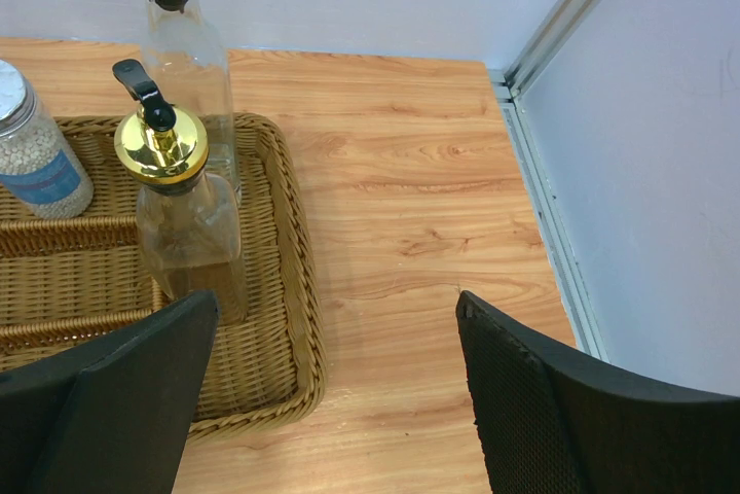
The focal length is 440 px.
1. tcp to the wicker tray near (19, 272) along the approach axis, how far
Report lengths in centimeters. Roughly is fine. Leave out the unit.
15
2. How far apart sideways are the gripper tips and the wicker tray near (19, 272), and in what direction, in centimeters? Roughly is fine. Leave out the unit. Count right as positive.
-29
